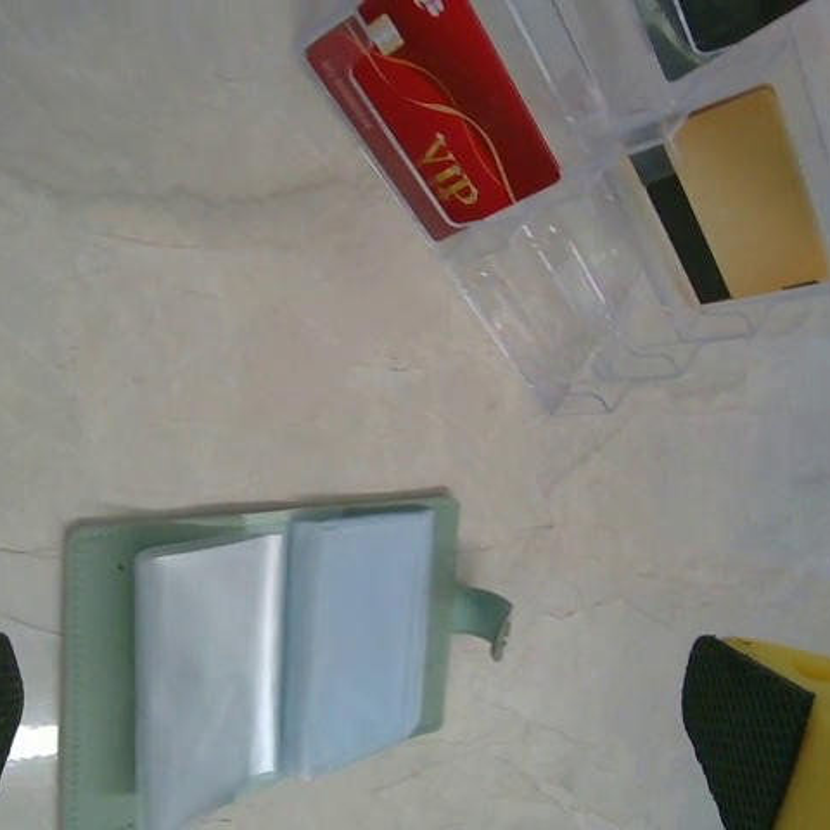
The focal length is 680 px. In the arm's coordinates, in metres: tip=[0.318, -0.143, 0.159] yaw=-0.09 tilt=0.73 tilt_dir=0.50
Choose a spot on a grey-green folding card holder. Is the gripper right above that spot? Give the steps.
Grey-green folding card holder: at (101, 799)
Spot straight below the gripper: (73, 508)
Offset right in the image ≈ 0.005 m
Offset up in the image ≈ -0.096 m
Image right, in the arm's axes = (cos(yaw), sin(yaw)) = (cos(-0.09), sin(-0.09)) = (0.996, -0.090)
Image up, in the arm's axes = (-sin(yaw), cos(yaw)) = (0.090, 0.996)
Move = offset right · image right + offset up · image up = 0.005 · (0.996, -0.090) + (-0.096) · (0.090, 0.996) = (-0.004, -0.096) m
New position = tip + move = (0.318, -0.143) + (-0.004, -0.096) = (0.314, -0.239) m
Length of the move = √((-0.004)² + (-0.096)²) = 0.096 m
Lined up (within 0.02 m)? 0.096 ≥ 0.02, so no
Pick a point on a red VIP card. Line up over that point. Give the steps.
Red VIP card: at (412, 70)
Spot straight below the gripper: (73, 508)
Offset right in the image ≈ 0.104 m
Offset up in the image ≈ 0.141 m
Image right, in the arm's axes = (cos(yaw), sin(yaw)) = (cos(-0.09), sin(-0.09)) = (0.996, -0.090)
Image up, in the arm's axes = (-sin(yaw), cos(yaw)) = (0.090, 0.996)
Move = offset right · image right + offset up · image up = 0.104 · (0.996, -0.090) + 0.141 · (0.090, 0.996) = (0.116, 0.131) m
New position = tip + move = (0.318, -0.143) + (0.116, 0.131) = (0.434, -0.012) m
Length of the move = √(0.116² + 0.131²) = 0.175 m
Lined up before moving (within 0.02 m)? 0.175 ≥ 0.02, so no
